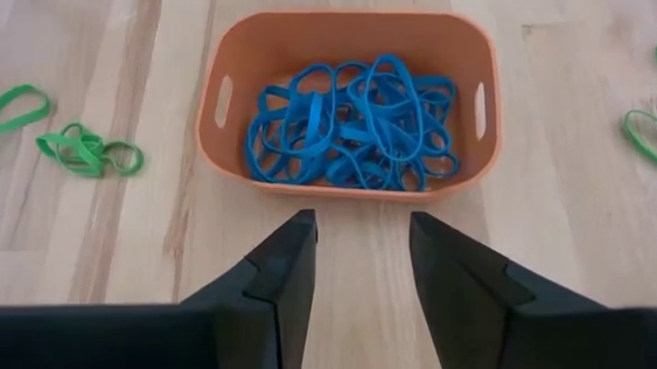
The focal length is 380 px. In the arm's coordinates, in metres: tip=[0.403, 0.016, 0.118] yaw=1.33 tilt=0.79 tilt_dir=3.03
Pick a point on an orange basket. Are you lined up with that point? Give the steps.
Orange basket: pixel (275, 42)
Where the gripper would land, going straight down: (375, 277)
Gap right in the picture ≈ -0.055 m
Gap up in the picture ≈ 0.138 m
Picture right, in the arm's axes = (cos(yaw), sin(yaw)) = (cos(1.33), sin(1.33)) = (0.238, 0.971)
Picture up, in the arm's axes = (-sin(yaw), cos(yaw)) = (-0.971, 0.238)
Move = gap right * picture right + gap up * picture up = -0.055 * (0.238, 0.971) + 0.138 * (-0.971, 0.238) = (-0.147, -0.021) m
Target = tip + move = (0.403, 0.016) + (-0.147, -0.021) = (0.256, -0.005) m
Distance to move = sqrt((-0.147)^2 + (-0.021)^2) = 0.148 m
Lined up (within 0.02 m)? 0.148 >= 0.02, so no
